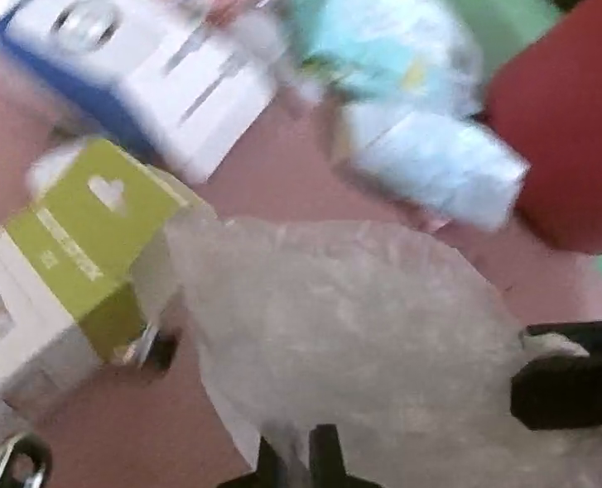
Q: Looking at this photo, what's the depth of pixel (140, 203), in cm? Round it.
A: Pixel (140, 203) sits about 18 centimetres away.
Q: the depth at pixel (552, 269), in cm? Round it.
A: 42 centimetres from the camera.
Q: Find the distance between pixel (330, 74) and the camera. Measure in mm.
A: Around 338 millimetres.
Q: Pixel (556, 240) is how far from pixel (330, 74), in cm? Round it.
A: Looks like 25 centimetres.
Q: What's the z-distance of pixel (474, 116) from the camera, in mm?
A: Estimated at 429 millimetres.
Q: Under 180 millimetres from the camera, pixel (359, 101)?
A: No
